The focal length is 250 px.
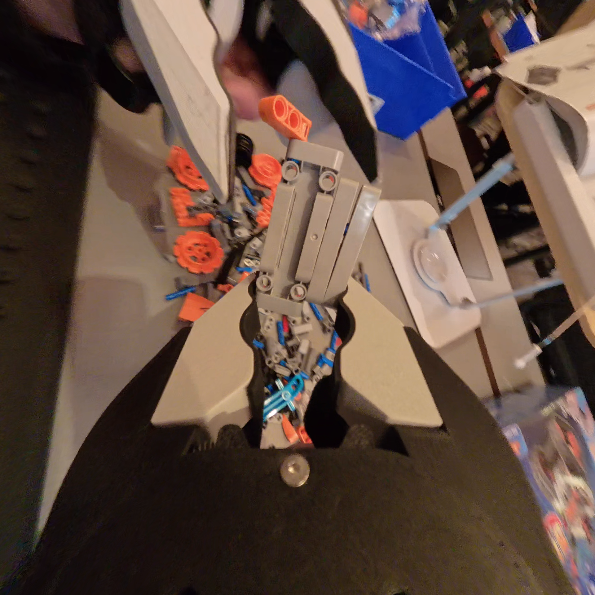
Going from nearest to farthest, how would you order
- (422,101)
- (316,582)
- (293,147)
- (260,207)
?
(316,582) < (293,147) < (260,207) < (422,101)

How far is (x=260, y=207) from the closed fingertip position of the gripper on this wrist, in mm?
148

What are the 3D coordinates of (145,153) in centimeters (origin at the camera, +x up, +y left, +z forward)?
(13.3, 14.2, 23.2)

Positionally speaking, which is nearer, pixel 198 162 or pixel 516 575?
pixel 516 575

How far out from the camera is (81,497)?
4.9cm

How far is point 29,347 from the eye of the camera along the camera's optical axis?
0.487 ft

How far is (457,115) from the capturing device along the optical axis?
2.211m

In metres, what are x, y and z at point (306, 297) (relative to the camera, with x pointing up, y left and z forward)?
(0.000, -0.004, 0.115)

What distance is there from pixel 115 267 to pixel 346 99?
196 mm

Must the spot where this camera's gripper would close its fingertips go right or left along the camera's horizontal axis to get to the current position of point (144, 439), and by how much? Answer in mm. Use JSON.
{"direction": "left", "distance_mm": 36}

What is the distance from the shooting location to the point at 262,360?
224 millimetres

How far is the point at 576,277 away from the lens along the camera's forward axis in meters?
0.216

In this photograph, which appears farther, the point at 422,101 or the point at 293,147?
the point at 422,101

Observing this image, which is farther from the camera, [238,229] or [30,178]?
[238,229]

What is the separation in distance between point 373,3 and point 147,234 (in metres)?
0.504

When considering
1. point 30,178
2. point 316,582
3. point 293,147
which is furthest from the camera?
point 30,178

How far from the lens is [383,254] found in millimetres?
350

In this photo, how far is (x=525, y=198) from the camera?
1800 mm

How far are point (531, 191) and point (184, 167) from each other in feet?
1.113

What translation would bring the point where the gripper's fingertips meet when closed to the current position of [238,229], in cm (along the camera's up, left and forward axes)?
(5.2, 5.9, 9.5)

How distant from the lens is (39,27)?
162 mm

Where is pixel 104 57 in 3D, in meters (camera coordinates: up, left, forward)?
(0.101, 0.081, 0.105)

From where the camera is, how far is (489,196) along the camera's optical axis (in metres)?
1.993

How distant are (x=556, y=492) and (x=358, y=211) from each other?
39.9 centimetres

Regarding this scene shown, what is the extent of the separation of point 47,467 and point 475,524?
8.60 inches

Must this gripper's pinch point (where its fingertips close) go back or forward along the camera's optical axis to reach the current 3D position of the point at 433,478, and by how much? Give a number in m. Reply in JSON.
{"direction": "back", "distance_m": 0.104}

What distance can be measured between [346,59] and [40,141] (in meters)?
0.216
